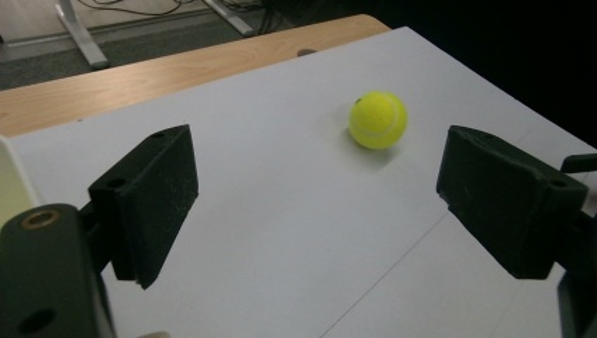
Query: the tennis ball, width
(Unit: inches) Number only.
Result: 2.4
